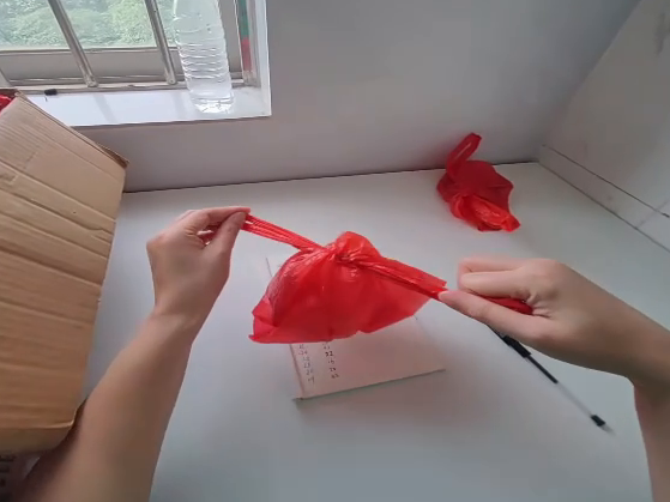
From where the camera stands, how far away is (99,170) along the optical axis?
1.339ft

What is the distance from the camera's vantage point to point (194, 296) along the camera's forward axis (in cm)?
30.0

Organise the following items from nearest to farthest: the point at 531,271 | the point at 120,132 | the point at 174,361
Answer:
the point at 531,271
the point at 174,361
the point at 120,132

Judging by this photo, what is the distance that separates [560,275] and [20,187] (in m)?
0.423

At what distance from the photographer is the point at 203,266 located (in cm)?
30.5

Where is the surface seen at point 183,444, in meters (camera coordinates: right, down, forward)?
(-0.134, 0.218, 0.374)

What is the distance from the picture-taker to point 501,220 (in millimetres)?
522

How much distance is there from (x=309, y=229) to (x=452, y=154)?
24.25 inches

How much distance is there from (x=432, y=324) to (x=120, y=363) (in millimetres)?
311

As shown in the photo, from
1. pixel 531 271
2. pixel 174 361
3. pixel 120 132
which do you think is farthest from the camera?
pixel 120 132

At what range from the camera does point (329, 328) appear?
0.363 m

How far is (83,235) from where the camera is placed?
339 mm

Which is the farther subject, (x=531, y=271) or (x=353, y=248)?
(x=353, y=248)

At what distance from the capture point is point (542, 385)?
43.1 cm

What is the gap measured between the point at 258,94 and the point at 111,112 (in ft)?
0.890

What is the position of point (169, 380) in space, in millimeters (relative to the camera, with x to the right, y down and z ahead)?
(-122, 123, 300)

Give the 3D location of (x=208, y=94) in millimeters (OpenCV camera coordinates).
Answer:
(-186, -299, 493)

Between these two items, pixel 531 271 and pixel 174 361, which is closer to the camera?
pixel 531 271

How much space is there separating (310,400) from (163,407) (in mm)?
141

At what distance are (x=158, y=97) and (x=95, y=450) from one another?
616 millimetres

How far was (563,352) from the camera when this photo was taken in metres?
0.251

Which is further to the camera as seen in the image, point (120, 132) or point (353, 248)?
point (120, 132)

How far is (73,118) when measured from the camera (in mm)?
584
